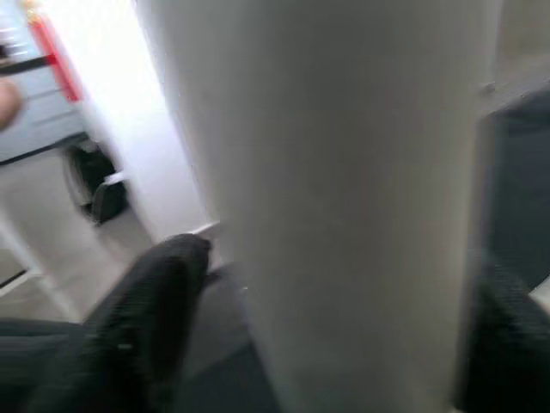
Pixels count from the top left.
As seen in the photo, which lies farther from the camera: the point at 355,165 or the point at 64,52? Use a full sentence. Answer: In this photo, of the point at 355,165 and the point at 64,52, the more distant one is the point at 64,52.
Can you tell me whether the point at 183,272 or the point at 387,200 is closer to the camera? Use a full sentence. Answer: Comparing how far the point at 183,272 and the point at 387,200 are from the camera, the nearer is the point at 387,200.
I want to know how far the point at 207,78 is from the camera. Use a full sentence. Answer: The distance from the camera to the point at 207,78 is 4.8 cm.
camera to the point at 517,292 distance pls
Use a full sentence. Answer: The range from the camera to the point at 517,292 is 6.2 cm.
